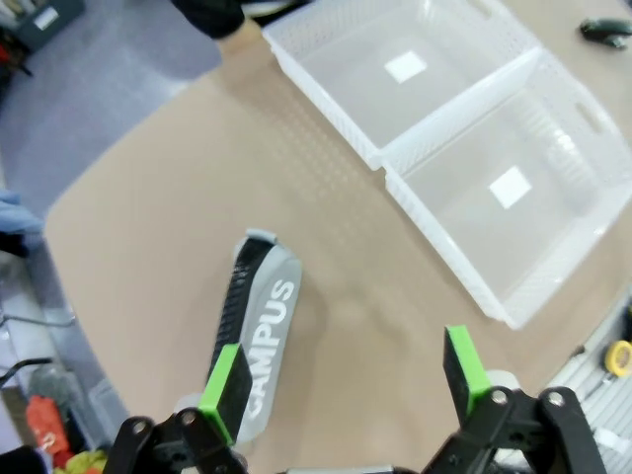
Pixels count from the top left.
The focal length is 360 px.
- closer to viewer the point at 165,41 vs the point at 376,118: The point at 376,118
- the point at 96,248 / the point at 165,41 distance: 165.4 cm
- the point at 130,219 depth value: 42.2 cm
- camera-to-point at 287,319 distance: 37.8 cm
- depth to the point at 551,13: 44.3 cm
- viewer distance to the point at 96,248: 42.0 cm
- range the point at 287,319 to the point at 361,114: 26.0 cm
